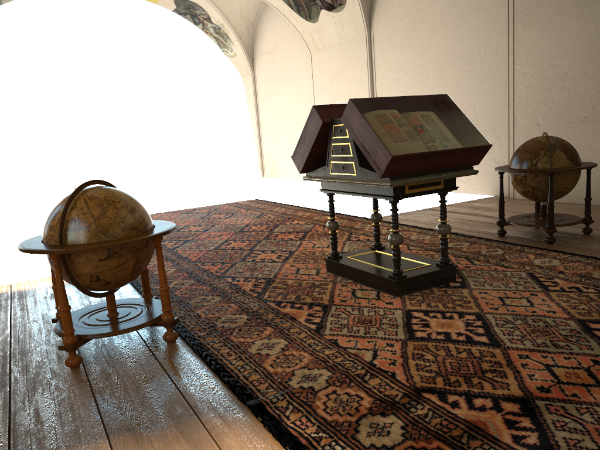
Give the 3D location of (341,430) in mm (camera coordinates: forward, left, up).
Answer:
(2943, -237, -1104)

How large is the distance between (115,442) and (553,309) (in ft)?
11.9

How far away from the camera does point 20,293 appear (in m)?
6.53

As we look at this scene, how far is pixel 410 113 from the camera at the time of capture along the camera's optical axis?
5.05m

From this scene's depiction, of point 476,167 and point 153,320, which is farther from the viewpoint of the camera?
point 476,167

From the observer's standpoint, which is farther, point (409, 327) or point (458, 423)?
point (409, 327)

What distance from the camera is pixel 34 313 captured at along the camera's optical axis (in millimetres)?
5667

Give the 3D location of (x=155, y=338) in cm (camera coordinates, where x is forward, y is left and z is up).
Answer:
(464, 129, -92)

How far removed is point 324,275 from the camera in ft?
20.1

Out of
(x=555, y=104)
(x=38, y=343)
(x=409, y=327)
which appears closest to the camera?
(x=409, y=327)

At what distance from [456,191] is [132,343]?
962 cm

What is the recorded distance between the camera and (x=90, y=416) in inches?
133

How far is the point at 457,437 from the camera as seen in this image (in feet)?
9.13

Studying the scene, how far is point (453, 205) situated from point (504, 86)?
8.87 feet

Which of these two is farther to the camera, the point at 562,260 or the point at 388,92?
the point at 388,92

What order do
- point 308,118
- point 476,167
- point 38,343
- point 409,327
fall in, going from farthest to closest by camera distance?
point 476,167 > point 308,118 > point 38,343 > point 409,327

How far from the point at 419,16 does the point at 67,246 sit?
1111 cm

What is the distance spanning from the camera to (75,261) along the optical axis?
4.09 meters

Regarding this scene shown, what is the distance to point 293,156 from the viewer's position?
6.11 m

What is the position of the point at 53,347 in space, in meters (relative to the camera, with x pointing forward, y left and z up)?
(4.63, 2.19, -1.00)

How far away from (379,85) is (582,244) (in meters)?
8.81

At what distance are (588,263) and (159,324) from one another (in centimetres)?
460

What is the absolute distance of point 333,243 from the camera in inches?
241
